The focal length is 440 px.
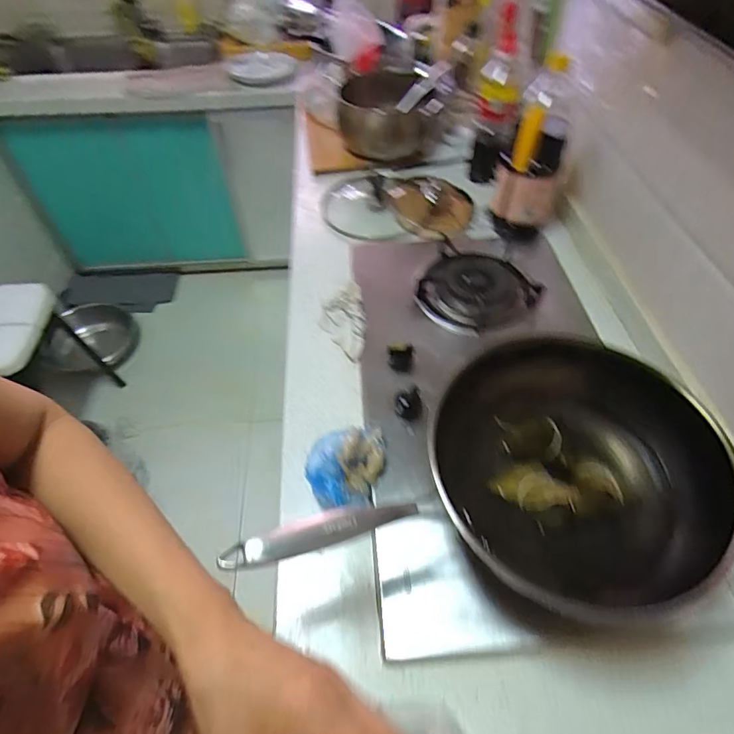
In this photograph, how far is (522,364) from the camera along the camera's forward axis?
579mm

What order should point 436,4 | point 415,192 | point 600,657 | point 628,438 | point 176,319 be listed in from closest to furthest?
point 600,657 < point 628,438 < point 415,192 < point 436,4 < point 176,319

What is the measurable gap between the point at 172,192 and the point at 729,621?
1980 millimetres

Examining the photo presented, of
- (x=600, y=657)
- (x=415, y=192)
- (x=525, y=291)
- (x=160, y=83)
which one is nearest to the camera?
(x=600, y=657)

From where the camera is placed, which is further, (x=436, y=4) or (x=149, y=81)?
(x=436, y=4)

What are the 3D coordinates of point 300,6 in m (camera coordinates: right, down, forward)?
(-0.222, -1.213, 1.494)

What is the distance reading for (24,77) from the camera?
4.177ft

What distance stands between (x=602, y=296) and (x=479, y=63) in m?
0.678

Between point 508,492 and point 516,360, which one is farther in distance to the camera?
point 516,360

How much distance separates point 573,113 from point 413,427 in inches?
25.99

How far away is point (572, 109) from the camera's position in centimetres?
81.2

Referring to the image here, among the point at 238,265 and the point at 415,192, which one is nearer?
the point at 415,192

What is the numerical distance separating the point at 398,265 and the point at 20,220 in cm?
135.5

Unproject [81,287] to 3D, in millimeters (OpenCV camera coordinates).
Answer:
(-1139, -320, 1774)

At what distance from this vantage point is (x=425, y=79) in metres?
1.130

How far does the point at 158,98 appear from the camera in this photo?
1253 mm

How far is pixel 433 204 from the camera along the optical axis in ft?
3.110

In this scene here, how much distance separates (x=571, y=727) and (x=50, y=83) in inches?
72.20

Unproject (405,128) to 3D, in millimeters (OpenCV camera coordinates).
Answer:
(90, -555, 1033)

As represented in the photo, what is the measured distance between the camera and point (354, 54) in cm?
128.7

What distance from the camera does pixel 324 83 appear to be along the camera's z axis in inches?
45.14

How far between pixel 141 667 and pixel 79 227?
1977 millimetres

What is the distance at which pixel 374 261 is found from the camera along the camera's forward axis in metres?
0.944
